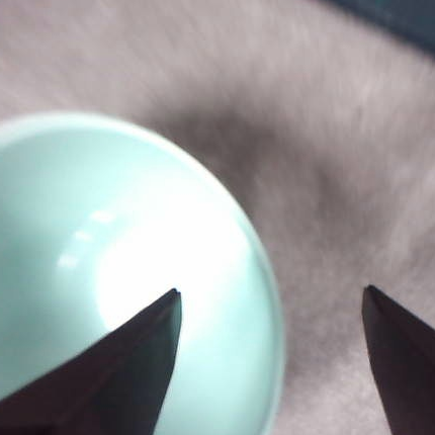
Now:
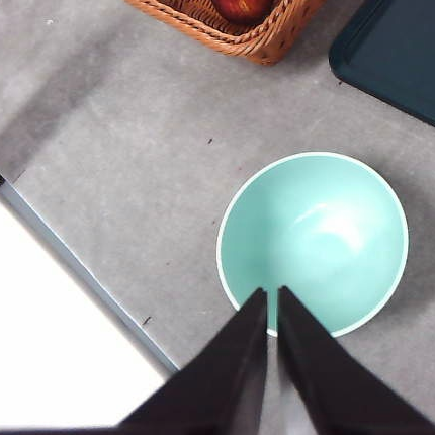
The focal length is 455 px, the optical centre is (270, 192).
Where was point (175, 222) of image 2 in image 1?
out of view
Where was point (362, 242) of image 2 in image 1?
[212, 256]
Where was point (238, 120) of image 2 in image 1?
out of view
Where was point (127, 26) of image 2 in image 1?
out of view
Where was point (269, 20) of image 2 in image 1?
out of view
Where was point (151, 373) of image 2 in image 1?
out of view
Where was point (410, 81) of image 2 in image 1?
out of view
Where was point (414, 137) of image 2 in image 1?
[293, 30]
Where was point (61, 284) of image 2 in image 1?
out of view
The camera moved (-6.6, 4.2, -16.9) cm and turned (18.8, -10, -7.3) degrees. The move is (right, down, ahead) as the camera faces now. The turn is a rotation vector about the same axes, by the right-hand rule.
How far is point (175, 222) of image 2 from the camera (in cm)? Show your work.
Same point in image 1: out of view, so can't triangulate
Depth ≈ 38.3 cm
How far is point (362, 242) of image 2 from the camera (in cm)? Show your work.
Same point in image 1: (212, 256)
Lens distortion: small
Without the rotation = (212, 256) rotated by (-18.8, 10, 7.3) degrees = (272, 417)
Shift in y = 417 - 242 = 175 px
Pixels from centre = 417 - 192 = 225 px
Depth = (focal length × move down - pixels from centre × move ahead) / shift = (455 × 4.2 - 225 × (-16.9)) / 175 = (1911 - (-3802.5)) / 175 = 5713.5 / 175 = 32.6 cm
